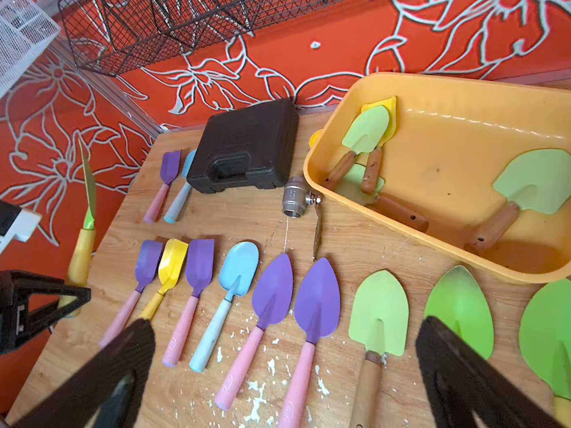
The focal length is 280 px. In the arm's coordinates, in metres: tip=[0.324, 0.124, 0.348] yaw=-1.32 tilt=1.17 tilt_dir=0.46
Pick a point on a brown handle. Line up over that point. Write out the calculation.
Brown handle: pixel (364, 410)
Where the gripper would land: (405, 385)
Gap right in the image ≈ -0.047 m
Gap up in the image ≈ -0.022 m
Image right, in the arm's axes = (cos(yaw), sin(yaw)) = (cos(-1.32), sin(-1.32)) = (0.248, -0.969)
Image up, in the arm's axes = (-sin(yaw), cos(yaw)) = (0.969, 0.248)
Move = gap right × image right + gap up × image up = -0.047 × (0.248, -0.969) + (-0.022) × (0.969, 0.248) = (-0.033, 0.040) m
Goal = tip + move = (0.324, 0.124) + (-0.033, 0.040) = (0.291, 0.164) m
Length of the move = √((-0.033)² + 0.040²) = 0.052 m
Already lined up (within 0.02 m)? 0.052 ≥ 0.02, so no
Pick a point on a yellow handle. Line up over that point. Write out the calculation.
Yellow handle: pixel (566, 410)
Where the gripper would land: (405, 385)
Gap right in the image ≈ 0.142 m
Gap up in the image ≈ -0.020 m
Image right, in the arm's axes = (cos(yaw), sin(yaw)) = (cos(-1.32), sin(-1.32)) = (0.248, -0.969)
Image up, in the arm's axes = (-sin(yaw), cos(yaw)) = (0.969, 0.248)
Move = gap right × image right + gap up × image up = 0.142 × (0.248, -0.969) + (-0.020) × (0.969, 0.248) = (0.016, -0.143) m
Goal = tip + move = (0.324, 0.124) + (0.016, -0.143) = (0.340, -0.019) m
Length of the move = √(0.016² + (-0.143)²) = 0.144 m
Already lined up (within 0.02 m)? 0.144 ≥ 0.02, so no
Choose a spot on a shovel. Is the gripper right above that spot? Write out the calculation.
Shovel: pixel (241, 262)
Where the gripper would land: (405, 385)
Gap right in the image ≈ -0.244 m
Gap up in the image ≈ 0.174 m
Image right, in the arm's axes = (cos(yaw), sin(yaw)) = (cos(-1.32), sin(-1.32)) = (0.248, -0.969)
Image up, in the arm's axes = (-sin(yaw), cos(yaw)) = (0.969, 0.248)
Move = gap right × image right + gap up × image up = -0.244 × (0.248, -0.969) + 0.174 × (0.969, 0.248) = (0.108, 0.280) m
Goal = tip + move = (0.324, 0.124) + (0.108, 0.280) = (0.432, 0.404) m
Length of the move = √(0.108² + 0.280²) = 0.300 m
Lined up (within 0.02 m)? 0.300 ≥ 0.02, so no
